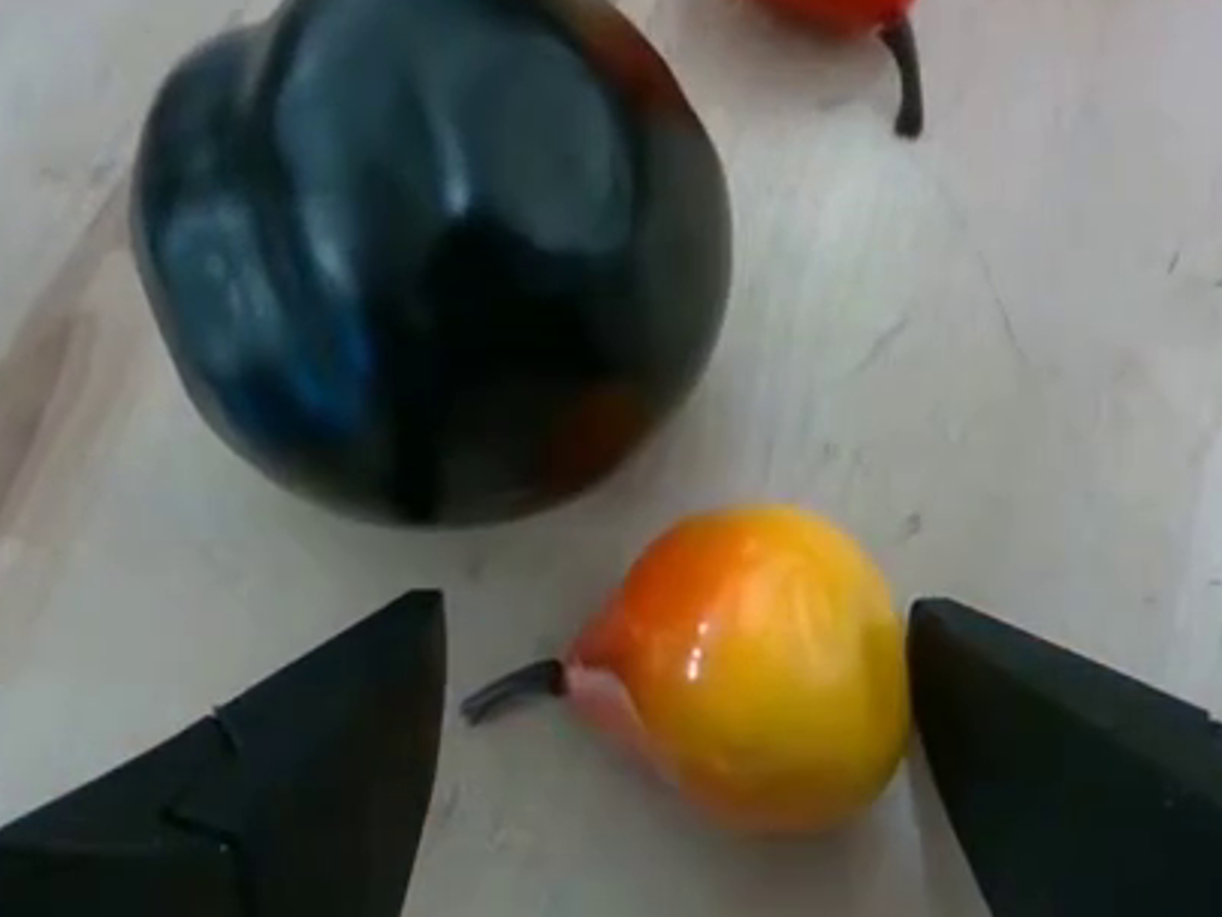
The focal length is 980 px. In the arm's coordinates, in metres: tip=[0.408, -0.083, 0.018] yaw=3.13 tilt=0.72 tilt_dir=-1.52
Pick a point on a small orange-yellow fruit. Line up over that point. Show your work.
Small orange-yellow fruit: pixel (749, 662)
Spot straight below the gripper: (681, 635)
Gap right in the picture ≈ 0.005 m
Gap up in the picture ≈ -0.007 m
Picture right, in the arm's axes = (cos(yaw), sin(yaw)) = (cos(3.13), sin(3.13)) = (-1.000, 0.012)
Picture up, in the arm's axes = (-sin(yaw), cos(yaw)) = (-0.012, -1.000)
Move = gap right × picture right + gap up × picture up = 0.005 × (-1.000, 0.012) + (-0.007) × (-0.012, -1.000) = (-0.005, 0.007) m
Goal = tip + move = (0.408, -0.083) + (-0.005, 0.007) = (0.403, -0.076) m
Length of the move = √((-0.005)² + 0.007²) = 0.009 m
Lined up before moving (within 0.02 m)? 0.009 < 0.02, so yes
